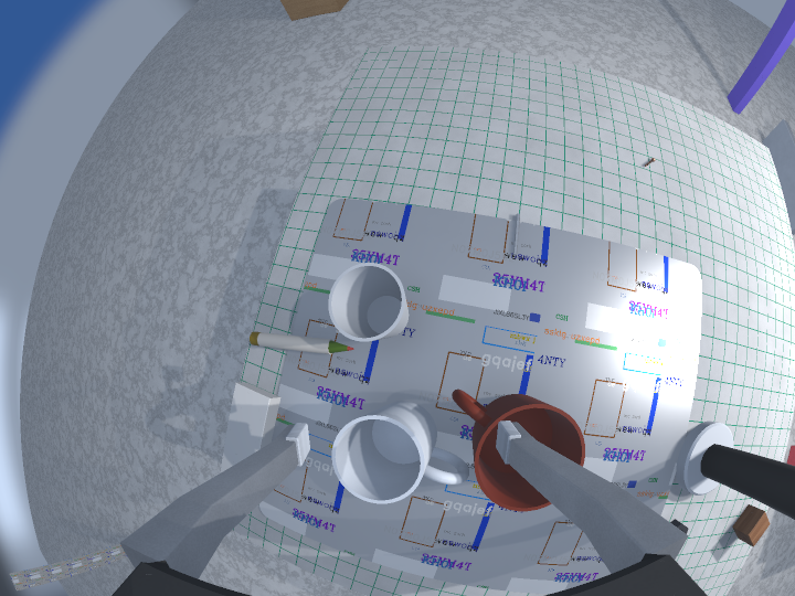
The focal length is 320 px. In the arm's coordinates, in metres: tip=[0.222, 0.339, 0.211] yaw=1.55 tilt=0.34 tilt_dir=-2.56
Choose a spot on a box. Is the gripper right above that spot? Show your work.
Box: pixel (248, 423)
Going straight down, the gripper lands at: (434, 402)
Gap right in the image ~ -0.209 m
Gap up in the image ~ -0.033 m
Image right, in the arm's axes = (cos(yaw), sin(yaw)) = (cos(1.55), sin(1.55)) = (0.021, 1.000)
Image up, in the arm's axes = (-sin(yaw), cos(yaw)) = (-1.000, 0.021)
Move = gap right * image right + gap up * image up = -0.209 * (0.021, 1.000) + (-0.033) * (-1.000, 0.021) = (0.029, -0.210) m
New position = tip + move = (0.222, 0.339) + (0.029, -0.210) = (0.251, 0.129) m
Length of the move = sqrt(0.029**2 + (-0.210)**2) = 0.212 m
Lined up (within 0.02 m)? 0.212 >= 0.02, so no
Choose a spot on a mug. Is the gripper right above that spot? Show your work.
Mug: pixel (391, 454)
Going straight down, the gripper lands at: (434, 402)
Gap right in the image ~ -0.044 m
Gap up in the image ~ -0.055 m
Image right, in the arm's axes = (cos(yaw), sin(yaw)) = (cos(1.55), sin(1.55)) = (0.021, 1.000)
Image up, in the arm's axes = (-sin(yaw), cos(yaw)) = (-1.000, 0.021)
Move = gap right * image right + gap up * image up = -0.044 * (0.021, 1.000) + (-0.055) * (-1.000, 0.021) = (0.054, -0.045) m
New position = tip + move = (0.222, 0.339) + (0.054, -0.045) = (0.276, 0.294) m
Length of the move = sqrt(0.054**2 + (-0.045)**2) = 0.070 m
Lined up (within 0.02 m)? 0.070 >= 0.02, so no
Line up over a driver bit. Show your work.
Driver bit: pixel (516, 234)
Going straight down, the gripper lands at: (434, 402)
Gap right in the image ~ 0.095 m
Gap up in the image ~ 0.175 m
Image right, in the arm's axes = (cos(yaw), sin(yaw)) = (cos(1.55), sin(1.55)) = (0.021, 1.000)
Image up, in the arm's axes = (-sin(yaw), cos(yaw)) = (-1.000, 0.021)
Move = gap right * image right + gap up * image up = 0.095 * (0.021, 1.000) + 0.175 * (-1.000, 0.021) = (-0.173, 0.099) m
New position = tip + move = (0.222, 0.339) + (-0.173, 0.099) = (0.049, 0.438) m
Length of the move = sqrt((-0.173)**2 + 0.099**2) = 0.199 m
Lined up before the move (within 0.02 m)? 0.199 >= 0.02, so no
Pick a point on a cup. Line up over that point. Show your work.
Cup: pixel (368, 302)
Going straight down, the gripper lands at: (434, 402)
Gap right in the image ~ -0.067 m
Gap up in the image ~ 0.106 m
Image right, in the arm's axes = (cos(yaw), sin(yaw)) = (cos(1.55), sin(1.55)) = (0.021, 1.000)
Image up, in the arm's axes = (-sin(yaw), cos(yaw)) = (-1.000, 0.021)
Move = gap right * image right + gap up * image up = -0.067 * (0.021, 1.000) + 0.106 * (-1.000, 0.021) = (-0.107, -0.065) m
New position = tip + move = (0.222, 0.339) + (-0.107, -0.065) = (0.115, 0.274) m
Length of the move = sqrt((-0.107)**2 + (-0.065)**2) = 0.125 m
Lined up before the move (within 0.02 m)? 0.125 >= 0.02, so no
